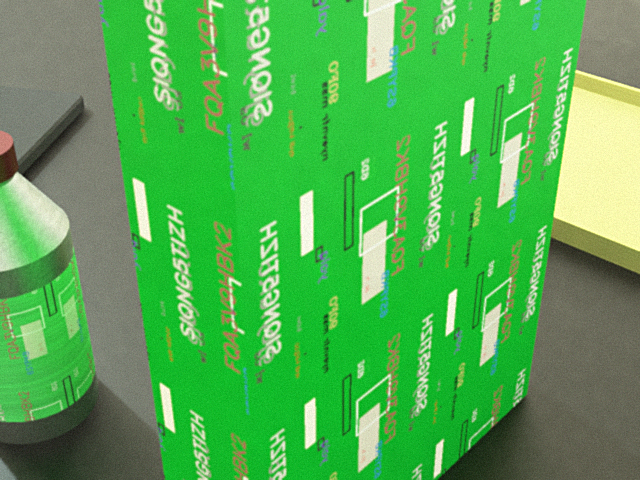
**Question:** Estimate the distance that separates pixel (386, 247) and pixel (282, 409).
A. 14.5 centimeters
B. 6.7 centimeters
C. 31.5 centimeters
**Answer:** B. 6.7 centimeters

**Question:** Calculate the distance from pixel (439, 474) to pixel (581, 238).
A. 21.9 centimeters
B. 9.9 centimeters
C. 14.7 centimeters
**Answer:** A. 21.9 centimeters

**Question:** How far does the camera sit from pixel (423, 204)?
A. 35.5 centimeters
B. 22.6 centimeters
C. 87.5 centimeters
D. 55.7 centimeters
**Answer:** A. 35.5 centimeters

**Question:** Please tell me the depth of pixel (386, 247) as seen from the camera.
A. 34.7 centimeters
B. 20.9 centimeters
C. 57.4 centimeters
**Answer:** A. 34.7 centimeters

**Question:** Guess how far pixel (282, 409) is from the lens.
A. 127.4 centimeters
B. 65.4 centimeters
C. 33.5 centimeters
D. 248.5 centimeters
**Answer:** C. 33.5 centimeters

